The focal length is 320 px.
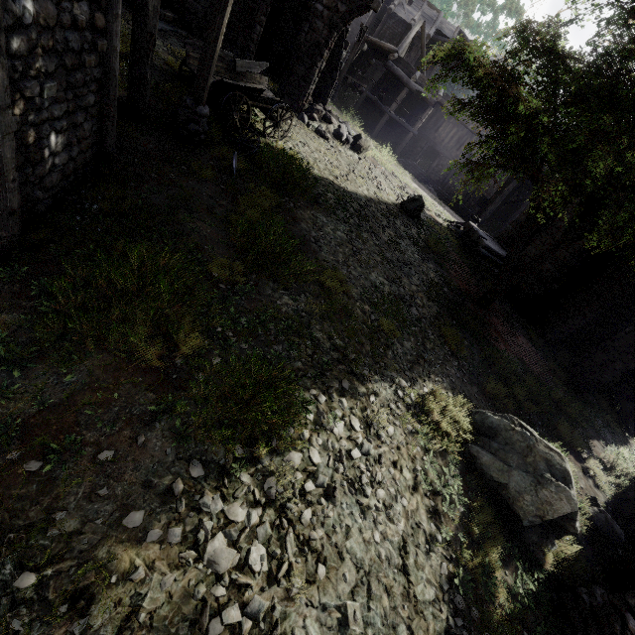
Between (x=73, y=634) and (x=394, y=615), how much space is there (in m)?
3.09

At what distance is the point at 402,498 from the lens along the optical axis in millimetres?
4590

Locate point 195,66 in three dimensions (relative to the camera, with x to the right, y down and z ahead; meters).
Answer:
(-3.59, -7.41, 9.39)

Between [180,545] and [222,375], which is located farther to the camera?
[222,375]

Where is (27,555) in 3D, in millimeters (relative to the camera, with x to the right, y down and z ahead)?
(-2369, 1940, 2592)

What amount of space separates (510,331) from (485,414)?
742cm

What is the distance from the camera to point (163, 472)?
328 centimetres

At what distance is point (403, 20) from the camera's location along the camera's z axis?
33.2m

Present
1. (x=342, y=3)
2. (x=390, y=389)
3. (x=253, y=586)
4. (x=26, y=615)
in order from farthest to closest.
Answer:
(x=342, y=3) → (x=390, y=389) → (x=253, y=586) → (x=26, y=615)

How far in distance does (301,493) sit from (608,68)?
11618mm

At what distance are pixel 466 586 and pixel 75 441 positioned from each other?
16.6ft

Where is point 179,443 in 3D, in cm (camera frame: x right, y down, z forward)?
(-153, 139, 352)

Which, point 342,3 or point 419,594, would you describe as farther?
point 342,3

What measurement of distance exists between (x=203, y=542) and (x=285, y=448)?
131 cm

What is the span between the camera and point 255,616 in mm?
2934

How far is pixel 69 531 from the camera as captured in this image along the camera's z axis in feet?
9.07

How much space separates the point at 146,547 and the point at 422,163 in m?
36.0

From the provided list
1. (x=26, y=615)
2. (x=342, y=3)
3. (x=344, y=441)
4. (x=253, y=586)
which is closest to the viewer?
(x=26, y=615)

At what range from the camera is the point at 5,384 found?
3166 mm

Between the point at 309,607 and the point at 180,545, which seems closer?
the point at 180,545

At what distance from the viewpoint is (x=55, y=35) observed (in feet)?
12.3

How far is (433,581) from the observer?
4.09m

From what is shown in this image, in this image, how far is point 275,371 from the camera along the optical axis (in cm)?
446
